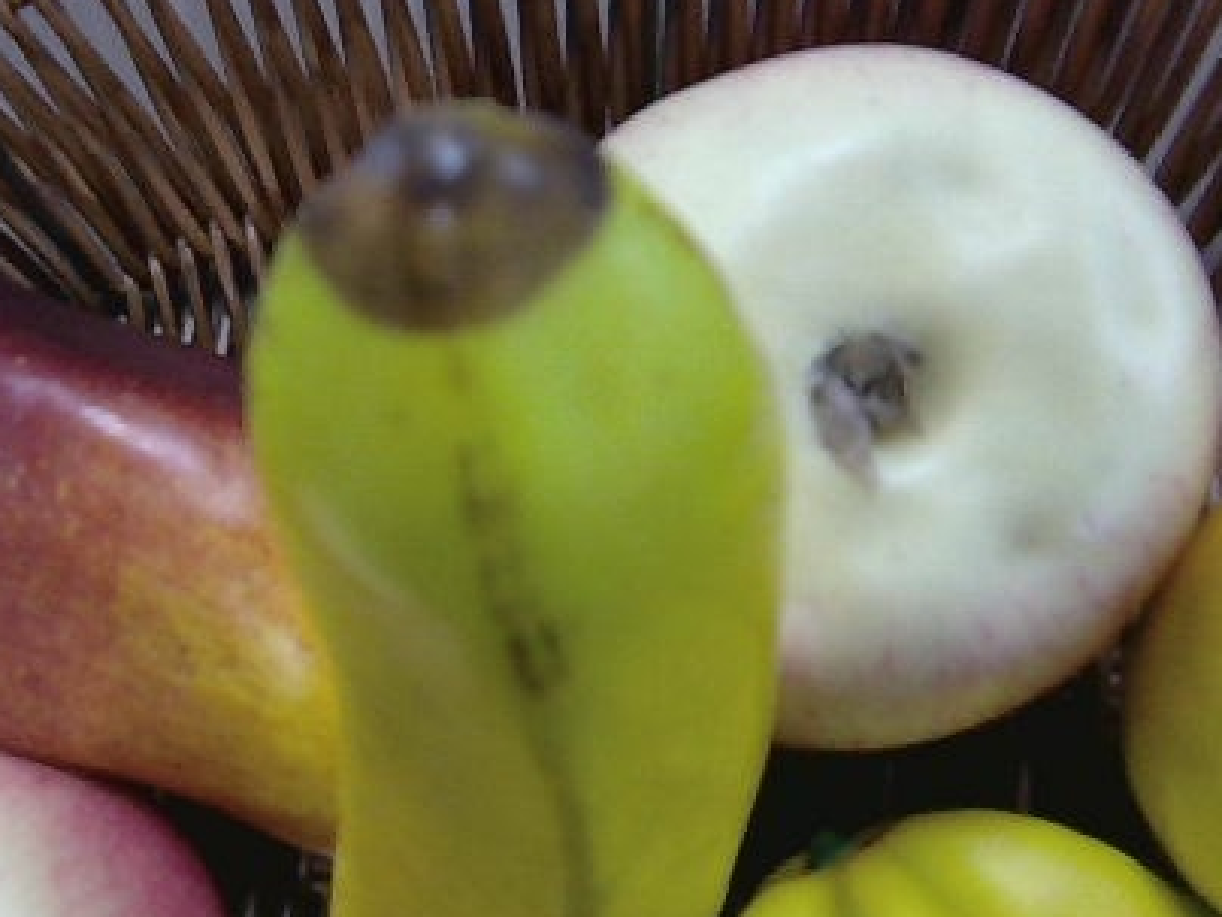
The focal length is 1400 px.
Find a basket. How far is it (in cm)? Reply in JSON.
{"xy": [167, 71], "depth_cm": 20.8}
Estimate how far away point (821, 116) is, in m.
0.144
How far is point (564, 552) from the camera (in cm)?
10.8
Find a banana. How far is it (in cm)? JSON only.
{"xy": [536, 322], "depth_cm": 10.4}
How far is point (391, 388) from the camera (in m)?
0.106
